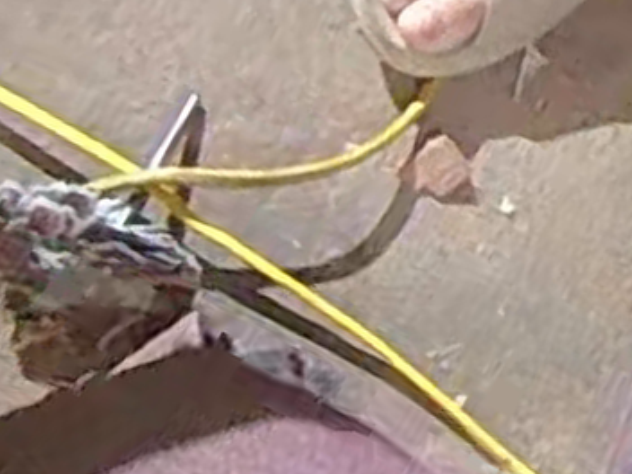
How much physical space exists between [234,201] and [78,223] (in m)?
0.083

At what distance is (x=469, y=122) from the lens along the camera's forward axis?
0.547 meters

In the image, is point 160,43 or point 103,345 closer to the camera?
point 103,345

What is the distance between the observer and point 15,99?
57.5 centimetres

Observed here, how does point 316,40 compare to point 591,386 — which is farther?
point 316,40

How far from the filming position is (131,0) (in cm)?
58.3

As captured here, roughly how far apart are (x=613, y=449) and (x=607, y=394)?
0.101 feet

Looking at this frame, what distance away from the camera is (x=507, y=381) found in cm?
51.0

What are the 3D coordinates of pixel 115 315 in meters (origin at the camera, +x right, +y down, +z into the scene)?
(-0.079, 0.031, 0.517)

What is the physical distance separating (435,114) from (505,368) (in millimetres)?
118

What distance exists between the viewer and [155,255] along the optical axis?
1.608ft

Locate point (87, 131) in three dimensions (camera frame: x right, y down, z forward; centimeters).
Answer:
(-9.8, -4.6, 56.2)

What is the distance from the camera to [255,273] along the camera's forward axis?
53.1 cm

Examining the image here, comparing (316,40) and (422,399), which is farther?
(316,40)

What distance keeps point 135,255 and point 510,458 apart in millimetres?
167

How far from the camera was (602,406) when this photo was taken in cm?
49.7

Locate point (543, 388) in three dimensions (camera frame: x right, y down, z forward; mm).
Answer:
(93, 63, 506)

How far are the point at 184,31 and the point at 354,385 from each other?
0.596 ft

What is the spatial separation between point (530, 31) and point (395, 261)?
121 mm

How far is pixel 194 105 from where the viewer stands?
0.562 m

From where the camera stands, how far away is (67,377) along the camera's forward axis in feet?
1.705
